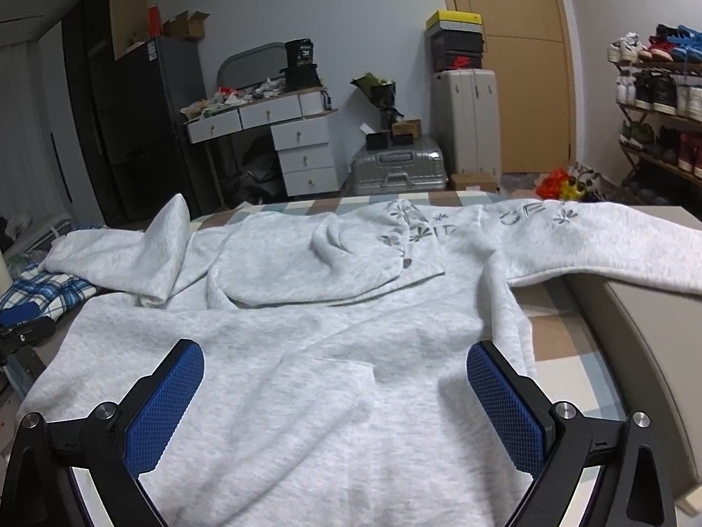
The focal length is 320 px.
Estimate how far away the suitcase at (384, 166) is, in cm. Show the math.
Real size: about 42.7 cm
Edge pixels: (351, 169), (443, 162)
Apparent size = sqrt((443 - 351)^2 + (169 - 162)^2) = 92 px
Depth = focal length * real size / apparent size = 320 * 42.7 / 92 = 148.5 cm
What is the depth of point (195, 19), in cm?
165.5
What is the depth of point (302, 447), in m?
0.158
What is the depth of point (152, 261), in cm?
36.8
